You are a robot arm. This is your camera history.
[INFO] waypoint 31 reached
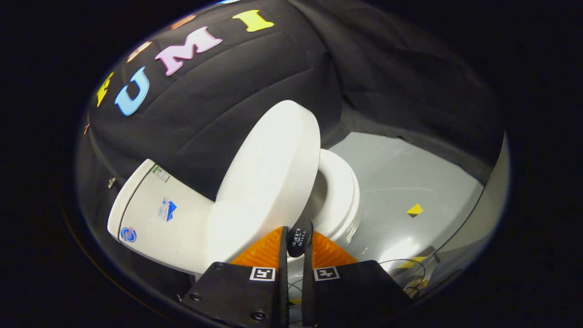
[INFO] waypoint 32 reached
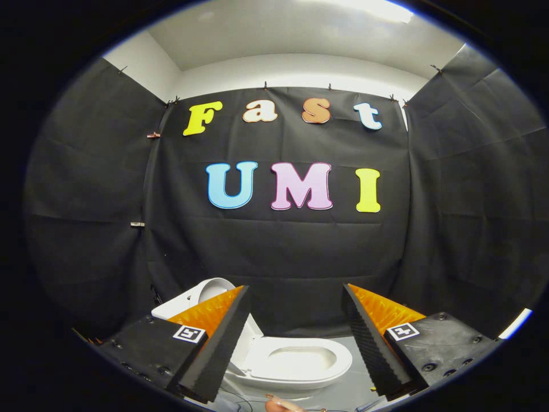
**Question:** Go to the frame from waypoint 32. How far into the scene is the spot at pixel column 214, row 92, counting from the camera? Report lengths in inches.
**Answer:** 55.8 inches

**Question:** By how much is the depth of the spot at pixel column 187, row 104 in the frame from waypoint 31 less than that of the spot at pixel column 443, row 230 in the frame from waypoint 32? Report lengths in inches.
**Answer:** 5.8 inches

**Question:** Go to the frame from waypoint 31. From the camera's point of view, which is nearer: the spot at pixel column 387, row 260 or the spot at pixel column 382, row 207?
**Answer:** the spot at pixel column 387, row 260

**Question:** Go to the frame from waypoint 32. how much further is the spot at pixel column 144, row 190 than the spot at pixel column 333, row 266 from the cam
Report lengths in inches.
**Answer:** 8.7 inches

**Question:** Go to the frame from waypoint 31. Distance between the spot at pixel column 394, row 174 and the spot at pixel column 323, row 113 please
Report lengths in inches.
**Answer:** 20.9 inches

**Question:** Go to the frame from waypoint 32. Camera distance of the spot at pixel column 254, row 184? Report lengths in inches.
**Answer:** 43.1 inches

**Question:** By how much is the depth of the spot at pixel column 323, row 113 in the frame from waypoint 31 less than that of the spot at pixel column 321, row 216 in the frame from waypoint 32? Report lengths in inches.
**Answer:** 8.6 inches

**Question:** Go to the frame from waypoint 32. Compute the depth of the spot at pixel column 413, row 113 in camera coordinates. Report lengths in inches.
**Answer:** 36.8 inches

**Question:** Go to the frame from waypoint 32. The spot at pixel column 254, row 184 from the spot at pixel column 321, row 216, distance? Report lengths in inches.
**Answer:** 17.2 inches

